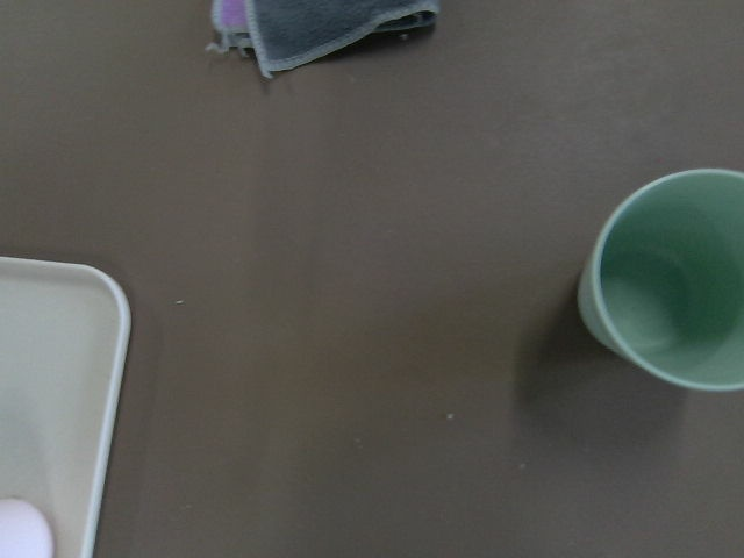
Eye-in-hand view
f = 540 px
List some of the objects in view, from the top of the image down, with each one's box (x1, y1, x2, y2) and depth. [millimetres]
green plastic cup: [579, 170, 744, 391]; 266 mm
white plastic tray: [0, 257, 130, 558]; 329 mm

